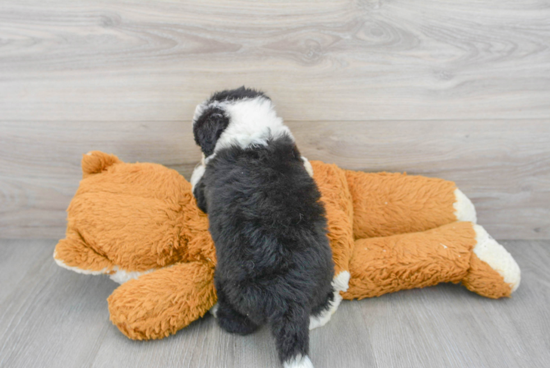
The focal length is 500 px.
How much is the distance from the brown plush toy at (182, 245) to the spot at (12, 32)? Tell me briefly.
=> roughly 0.402 metres
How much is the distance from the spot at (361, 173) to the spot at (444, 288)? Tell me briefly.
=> roughly 0.208 metres
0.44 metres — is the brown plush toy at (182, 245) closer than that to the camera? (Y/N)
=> N
